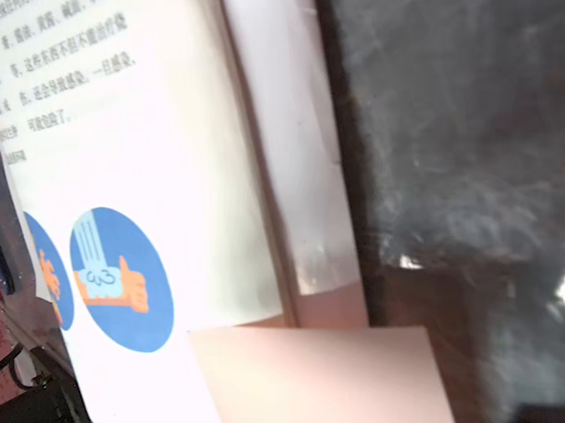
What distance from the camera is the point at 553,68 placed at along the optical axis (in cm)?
7.0

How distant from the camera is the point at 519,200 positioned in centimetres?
8.0

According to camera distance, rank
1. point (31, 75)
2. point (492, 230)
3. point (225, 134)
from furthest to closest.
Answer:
point (31, 75), point (225, 134), point (492, 230)

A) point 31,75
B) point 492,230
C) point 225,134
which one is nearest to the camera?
point 492,230

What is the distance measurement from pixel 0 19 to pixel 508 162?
164 millimetres

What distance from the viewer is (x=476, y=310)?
0.09 meters

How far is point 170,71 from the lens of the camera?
0.11m

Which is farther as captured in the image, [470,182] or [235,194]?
[235,194]

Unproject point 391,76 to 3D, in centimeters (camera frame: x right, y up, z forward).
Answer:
(2.4, 2.7, 9.2)

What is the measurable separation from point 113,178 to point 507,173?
112 millimetres

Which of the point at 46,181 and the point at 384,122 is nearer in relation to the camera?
the point at 384,122

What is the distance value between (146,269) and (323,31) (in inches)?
3.52

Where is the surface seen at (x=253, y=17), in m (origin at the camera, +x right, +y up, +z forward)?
(-0.007, 0.043, 0.104)

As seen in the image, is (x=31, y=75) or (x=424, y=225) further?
(x=31, y=75)

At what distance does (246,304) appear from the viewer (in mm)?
125

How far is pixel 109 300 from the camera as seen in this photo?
0.17 m

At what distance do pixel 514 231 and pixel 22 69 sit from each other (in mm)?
159

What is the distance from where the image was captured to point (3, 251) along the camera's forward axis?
52.5 centimetres

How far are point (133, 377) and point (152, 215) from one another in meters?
0.07

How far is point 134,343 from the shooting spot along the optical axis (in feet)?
0.54

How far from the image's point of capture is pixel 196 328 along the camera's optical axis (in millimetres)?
140

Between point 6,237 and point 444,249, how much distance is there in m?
0.51

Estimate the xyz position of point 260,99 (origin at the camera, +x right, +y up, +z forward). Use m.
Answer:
(-0.005, 0.026, 0.109)
